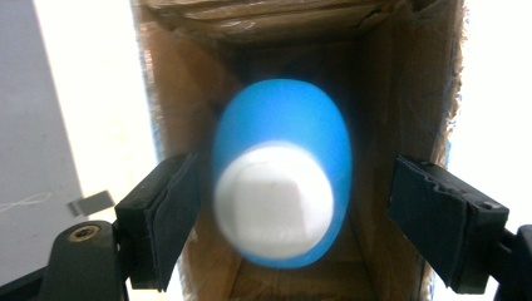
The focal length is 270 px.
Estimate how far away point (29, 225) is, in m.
1.107
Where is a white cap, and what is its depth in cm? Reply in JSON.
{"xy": [274, 202], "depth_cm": 7.3}
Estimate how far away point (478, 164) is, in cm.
25.2
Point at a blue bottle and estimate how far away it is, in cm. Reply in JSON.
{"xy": [282, 161], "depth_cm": 7.0}
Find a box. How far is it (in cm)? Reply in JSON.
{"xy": [374, 49], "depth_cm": 15.8}
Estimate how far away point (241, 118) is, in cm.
9.2
